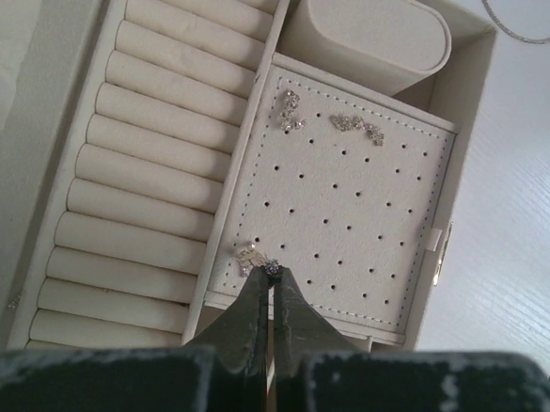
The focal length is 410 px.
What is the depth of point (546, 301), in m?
0.314
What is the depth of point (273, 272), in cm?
13.7
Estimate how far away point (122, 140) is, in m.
0.168
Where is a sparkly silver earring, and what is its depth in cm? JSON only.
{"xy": [290, 124], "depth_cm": 17.5}
